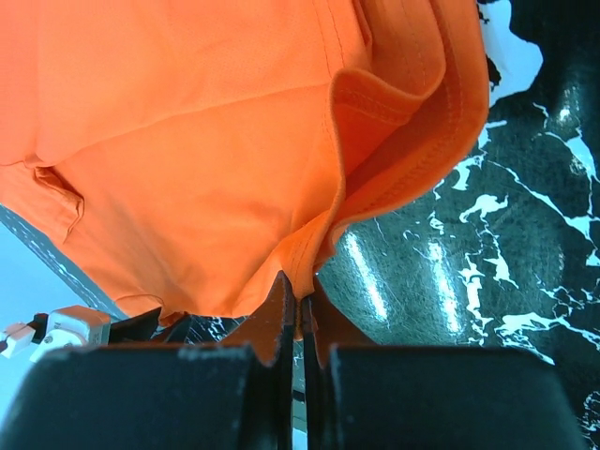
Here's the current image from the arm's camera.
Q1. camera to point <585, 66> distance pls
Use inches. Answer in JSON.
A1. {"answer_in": 4.3}

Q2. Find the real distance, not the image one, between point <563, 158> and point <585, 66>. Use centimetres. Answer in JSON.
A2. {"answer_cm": 3.2}

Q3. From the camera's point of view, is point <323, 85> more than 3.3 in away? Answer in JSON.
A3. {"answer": true}

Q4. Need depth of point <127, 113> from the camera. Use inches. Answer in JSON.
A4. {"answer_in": 9.1}

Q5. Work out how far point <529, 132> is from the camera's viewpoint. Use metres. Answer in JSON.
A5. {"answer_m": 0.130}

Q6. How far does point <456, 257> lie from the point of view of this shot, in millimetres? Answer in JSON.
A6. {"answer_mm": 186}

